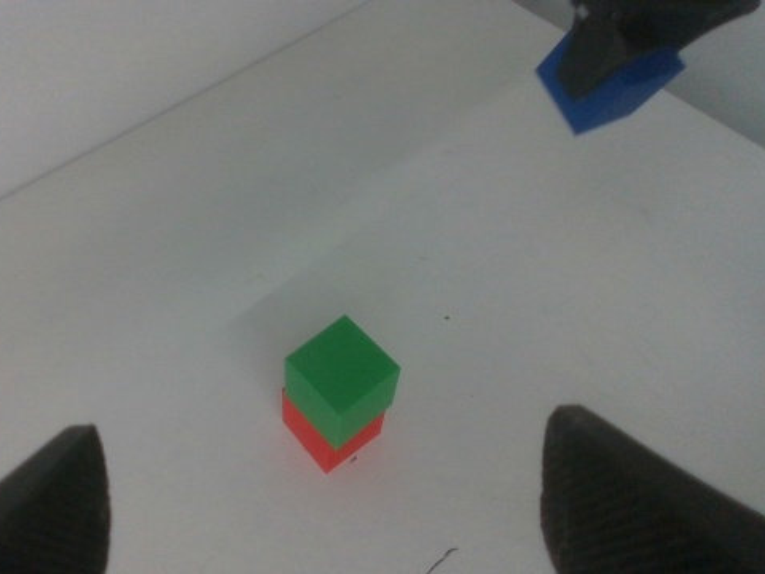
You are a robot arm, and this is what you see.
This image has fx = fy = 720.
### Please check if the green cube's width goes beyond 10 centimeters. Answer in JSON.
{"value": false}

